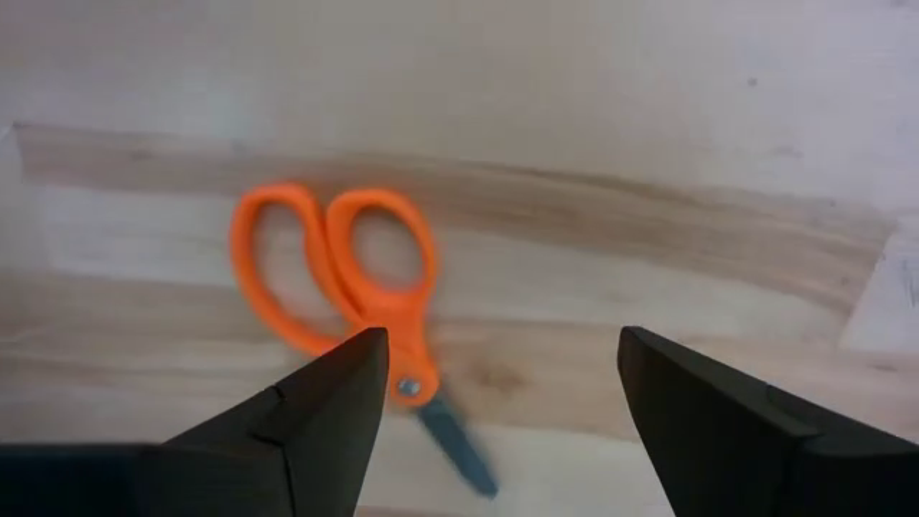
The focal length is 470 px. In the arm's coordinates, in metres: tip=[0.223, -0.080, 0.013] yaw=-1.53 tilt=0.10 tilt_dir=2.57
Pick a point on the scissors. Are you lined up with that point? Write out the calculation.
Scissors: pixel (375, 306)
Spot straight below the gripper: (504, 283)
Error right in the picture ≈ -0.038 m
Error up in the picture ≈ -0.006 m
Picture right, in the arm's axes = (cos(yaw), sin(yaw)) = (cos(-1.53), sin(-1.53)) = (0.041, -0.999)
Picture up, in the arm's axes = (-sin(yaw), cos(yaw)) = (0.999, 0.041)
Move = error right × picture right + error up × picture up = -0.038 × (0.041, -0.999) + (-0.006) × (0.999, 0.041) = (-0.008, 0.038) m
Target = tip + move = (0.223, -0.080) + (-0.008, 0.038) = (0.215, -0.042) m
Distance to move = √((-0.008)² + 0.038²) = 0.039 m
Lined up (within 0.02 m)? 0.039 ≥ 0.02, so no
